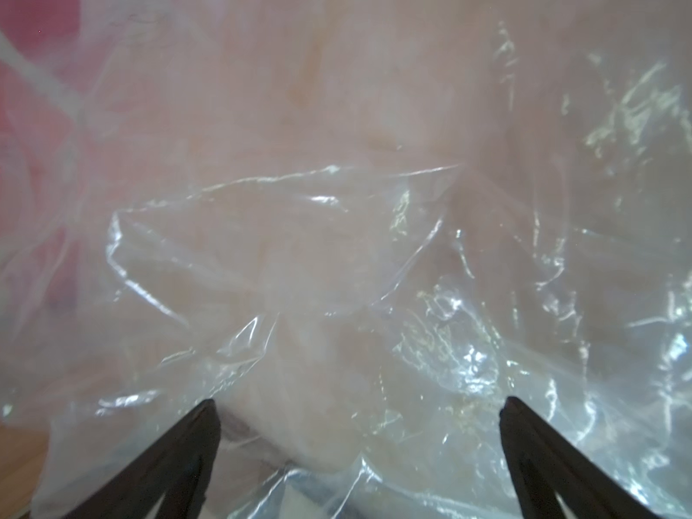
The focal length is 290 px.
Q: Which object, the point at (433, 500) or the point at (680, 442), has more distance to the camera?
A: It would be the point at (433, 500).
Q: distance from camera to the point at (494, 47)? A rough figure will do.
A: 9 cm.
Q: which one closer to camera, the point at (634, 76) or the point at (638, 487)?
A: That's the point at (634, 76).
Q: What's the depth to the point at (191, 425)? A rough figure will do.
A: It's about 8 cm away.
